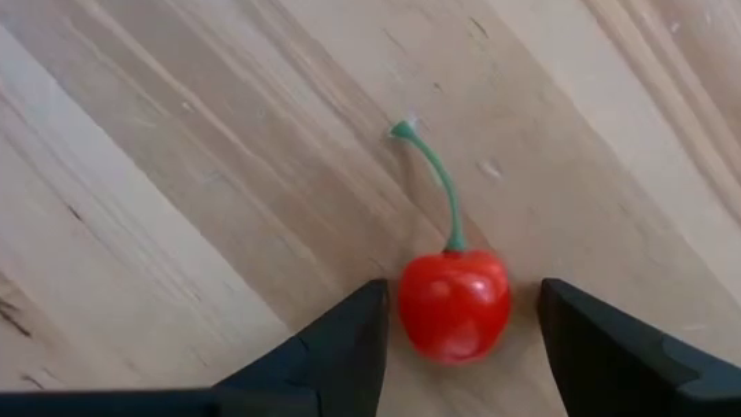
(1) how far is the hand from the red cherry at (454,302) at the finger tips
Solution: 16 mm
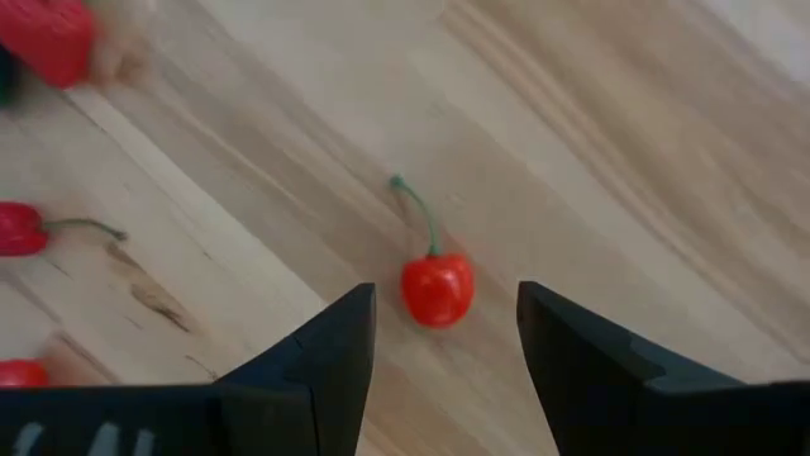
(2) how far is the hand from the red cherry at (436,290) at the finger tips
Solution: 25 mm
